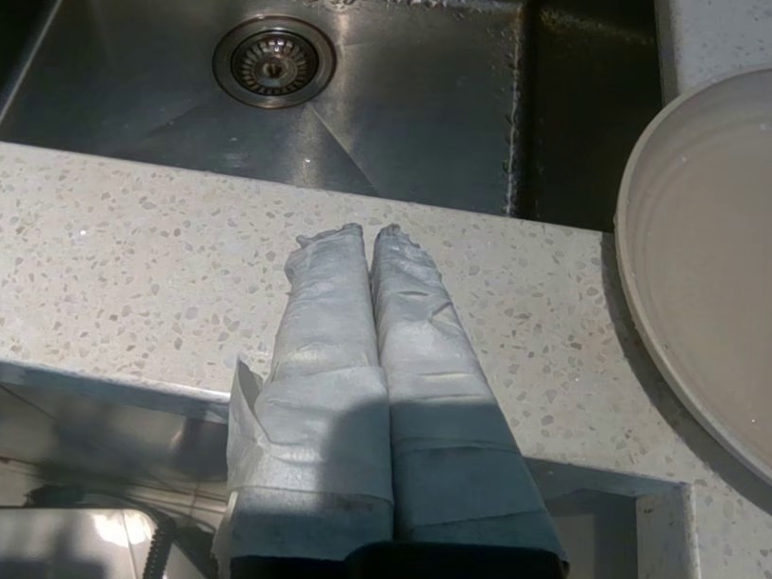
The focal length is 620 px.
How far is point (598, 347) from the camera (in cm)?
24.1
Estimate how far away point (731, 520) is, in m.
0.214
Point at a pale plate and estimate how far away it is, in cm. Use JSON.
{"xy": [744, 185], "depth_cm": 25.8}
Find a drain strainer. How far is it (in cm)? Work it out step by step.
Location: (275, 59)
Opposite edges: (213, 62), (333, 62)
Apparent size = 333 - 213 = 120 px
Actual size ≈ 11.7 cm
Distance from the camera = focal length · actual size / apparent size = 620 · 11.7 / 120 = 60.5 cm
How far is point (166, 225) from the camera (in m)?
0.264
